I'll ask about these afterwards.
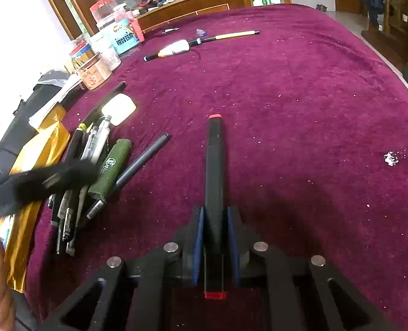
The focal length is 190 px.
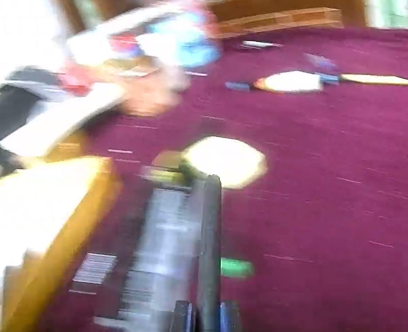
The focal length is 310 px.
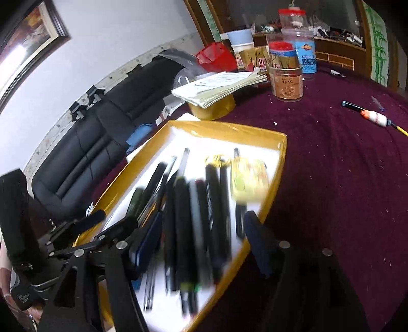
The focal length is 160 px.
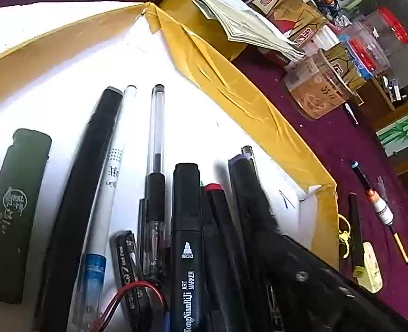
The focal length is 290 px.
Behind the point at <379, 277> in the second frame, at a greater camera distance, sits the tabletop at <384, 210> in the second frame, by 1.7 in.
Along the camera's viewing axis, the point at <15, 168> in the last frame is 4.3 in out.
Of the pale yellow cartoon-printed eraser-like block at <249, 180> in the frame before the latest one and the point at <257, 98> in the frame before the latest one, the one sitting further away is the point at <257, 98> in the frame before the latest one.
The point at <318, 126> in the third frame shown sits 8.9 in from the camera.
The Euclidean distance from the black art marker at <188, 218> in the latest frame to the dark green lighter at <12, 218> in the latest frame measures 3.0 in.
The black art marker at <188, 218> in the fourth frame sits 5.1 in from the camera.
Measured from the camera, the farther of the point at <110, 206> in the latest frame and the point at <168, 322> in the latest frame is the point at <110, 206> in the latest frame.
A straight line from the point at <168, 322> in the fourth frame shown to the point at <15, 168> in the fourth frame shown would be 3.6 in long.
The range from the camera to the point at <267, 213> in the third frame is 6.4 in.
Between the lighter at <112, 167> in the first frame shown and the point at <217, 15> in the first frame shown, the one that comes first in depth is the lighter at <112, 167> in the first frame shown.
